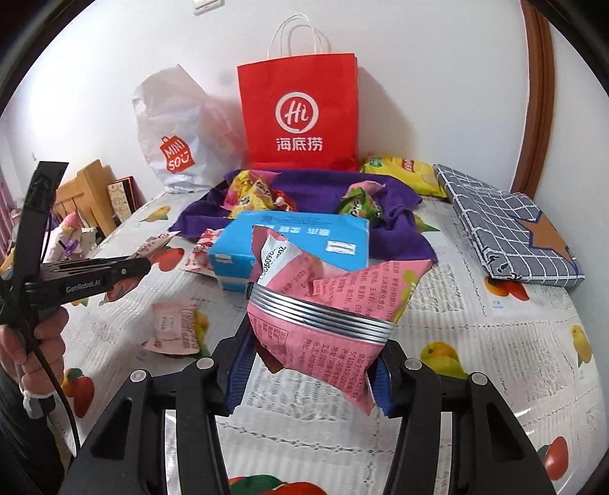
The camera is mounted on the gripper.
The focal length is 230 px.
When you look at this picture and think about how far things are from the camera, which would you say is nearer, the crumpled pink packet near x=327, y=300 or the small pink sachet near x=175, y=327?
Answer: the crumpled pink packet
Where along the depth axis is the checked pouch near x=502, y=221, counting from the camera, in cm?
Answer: 31.9cm
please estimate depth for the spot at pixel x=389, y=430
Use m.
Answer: 0.129m
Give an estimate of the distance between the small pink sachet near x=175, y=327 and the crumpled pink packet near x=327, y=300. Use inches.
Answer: 7.0in
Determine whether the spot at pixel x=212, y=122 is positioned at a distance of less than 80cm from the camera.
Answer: yep
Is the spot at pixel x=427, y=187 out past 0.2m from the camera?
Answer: yep
